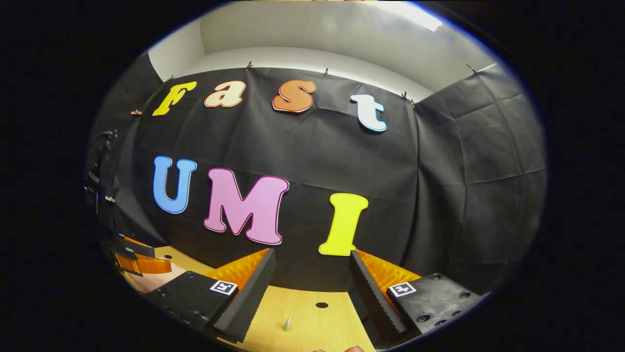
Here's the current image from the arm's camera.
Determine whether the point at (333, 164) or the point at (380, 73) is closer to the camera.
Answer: The point at (333, 164)
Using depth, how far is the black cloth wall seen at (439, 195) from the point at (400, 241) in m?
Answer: 0.312 m
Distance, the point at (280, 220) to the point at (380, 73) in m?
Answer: 2.311 m
